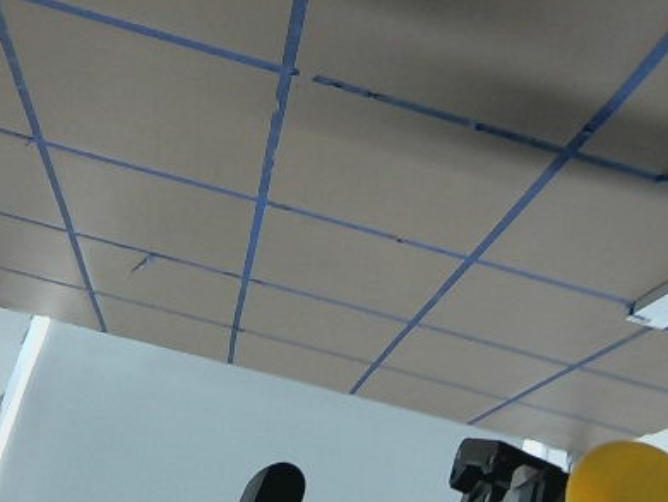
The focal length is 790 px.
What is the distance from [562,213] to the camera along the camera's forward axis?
2.466ft

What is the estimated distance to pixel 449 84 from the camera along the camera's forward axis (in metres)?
0.61

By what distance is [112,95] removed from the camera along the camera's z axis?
2.394ft

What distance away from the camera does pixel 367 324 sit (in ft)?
3.78

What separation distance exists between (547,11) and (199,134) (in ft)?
1.18

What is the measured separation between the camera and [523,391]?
129.8 centimetres

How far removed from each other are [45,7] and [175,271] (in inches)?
21.01

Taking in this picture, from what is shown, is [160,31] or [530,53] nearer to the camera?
[530,53]

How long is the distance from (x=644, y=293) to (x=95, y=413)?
2016 millimetres

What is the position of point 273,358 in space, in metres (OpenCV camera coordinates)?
(-0.110, 0.195, 1.421)

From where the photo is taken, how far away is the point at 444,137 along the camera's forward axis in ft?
2.23

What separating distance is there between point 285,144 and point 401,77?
16.2 centimetres

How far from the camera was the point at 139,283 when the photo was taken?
1.20 m

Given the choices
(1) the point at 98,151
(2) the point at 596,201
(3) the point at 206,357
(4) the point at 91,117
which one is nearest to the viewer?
(2) the point at 596,201

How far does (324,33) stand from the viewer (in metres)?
0.59

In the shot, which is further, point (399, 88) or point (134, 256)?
point (134, 256)

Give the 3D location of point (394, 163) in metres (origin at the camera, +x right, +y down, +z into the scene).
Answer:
(0.056, -0.080, 0.734)

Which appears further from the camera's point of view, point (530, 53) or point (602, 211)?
point (602, 211)

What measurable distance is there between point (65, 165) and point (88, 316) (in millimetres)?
596

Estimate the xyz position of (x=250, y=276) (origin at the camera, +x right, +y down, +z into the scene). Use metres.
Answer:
(-0.113, 0.035, 1.073)

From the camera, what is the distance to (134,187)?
0.90 metres

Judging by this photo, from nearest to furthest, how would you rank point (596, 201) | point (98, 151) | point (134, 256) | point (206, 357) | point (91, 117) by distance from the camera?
point (596, 201) → point (91, 117) → point (98, 151) → point (134, 256) → point (206, 357)

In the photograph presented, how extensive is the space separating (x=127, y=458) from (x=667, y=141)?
2179 mm
